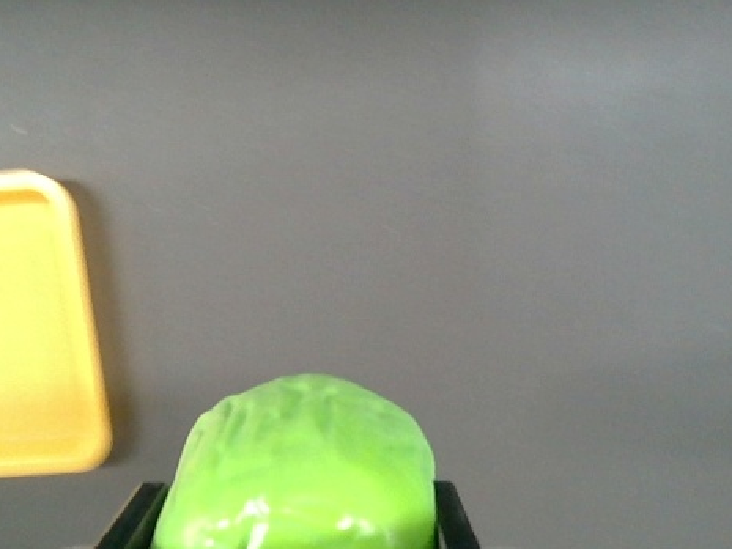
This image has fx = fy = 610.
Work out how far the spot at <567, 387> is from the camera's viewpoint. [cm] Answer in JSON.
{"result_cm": 54.7}

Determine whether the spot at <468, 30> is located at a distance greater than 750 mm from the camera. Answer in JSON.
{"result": false}

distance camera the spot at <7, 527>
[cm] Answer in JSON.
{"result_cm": 55.5}

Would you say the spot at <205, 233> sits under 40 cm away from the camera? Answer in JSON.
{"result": false}

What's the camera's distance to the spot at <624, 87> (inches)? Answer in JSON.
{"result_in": 20.3}

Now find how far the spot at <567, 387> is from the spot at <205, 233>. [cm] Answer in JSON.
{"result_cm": 34.6}

